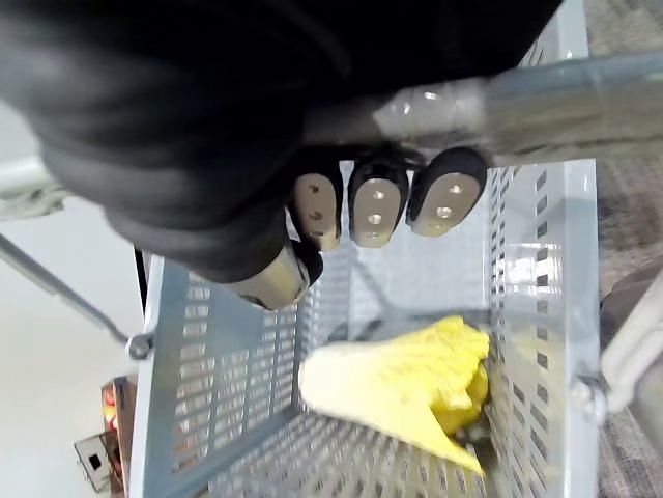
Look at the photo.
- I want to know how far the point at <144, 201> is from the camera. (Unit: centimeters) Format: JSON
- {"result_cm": 5.4}
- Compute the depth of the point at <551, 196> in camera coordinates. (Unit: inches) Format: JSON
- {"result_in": 5.5}
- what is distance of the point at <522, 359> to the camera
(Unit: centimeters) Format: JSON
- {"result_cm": 18.0}
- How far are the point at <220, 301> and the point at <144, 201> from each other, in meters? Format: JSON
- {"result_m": 0.202}
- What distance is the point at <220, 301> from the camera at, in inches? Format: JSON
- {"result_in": 9.6}
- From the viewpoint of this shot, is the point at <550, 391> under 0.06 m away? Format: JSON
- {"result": false}
